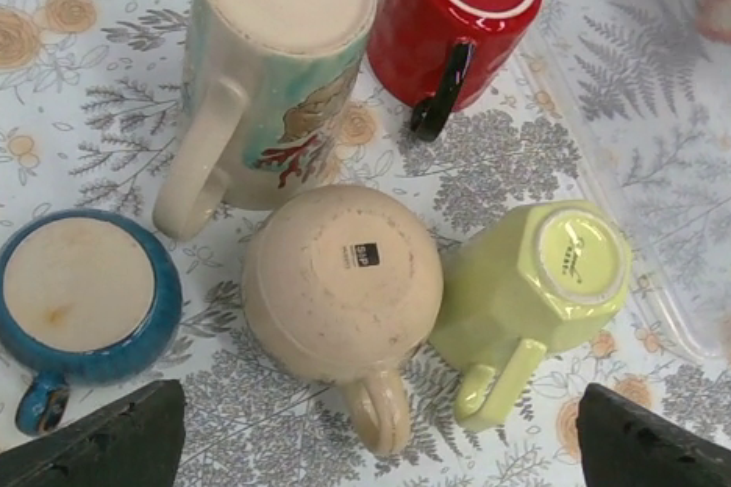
Suppose the picture is spun 180°: on which side of the beige mug located at x=342, y=267 does the blue mug located at x=82, y=278 land, left or right?
Right.
Listing them left to right as the camera sees them, which should I name first, the beige mug located at x=342, y=267 or the blue mug located at x=82, y=278?
The blue mug.
